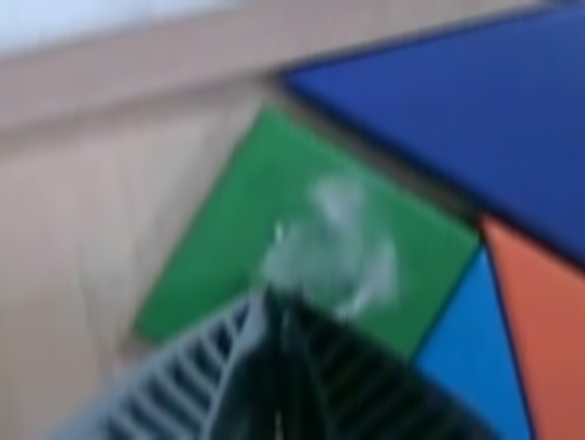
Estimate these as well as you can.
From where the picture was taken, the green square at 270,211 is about 11.7 cm away.
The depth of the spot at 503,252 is 11.8 cm.
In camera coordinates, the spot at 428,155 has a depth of 11.6 cm.
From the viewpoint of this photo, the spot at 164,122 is 11.8 cm away.
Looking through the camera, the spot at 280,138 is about 11.6 cm away.
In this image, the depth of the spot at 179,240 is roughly 12.0 cm.
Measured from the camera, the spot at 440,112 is 11.6 cm away.
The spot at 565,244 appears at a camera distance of 11.9 cm.
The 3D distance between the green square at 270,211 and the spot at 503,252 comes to 3.0 cm.
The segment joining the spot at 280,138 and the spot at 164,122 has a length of 1.5 cm.
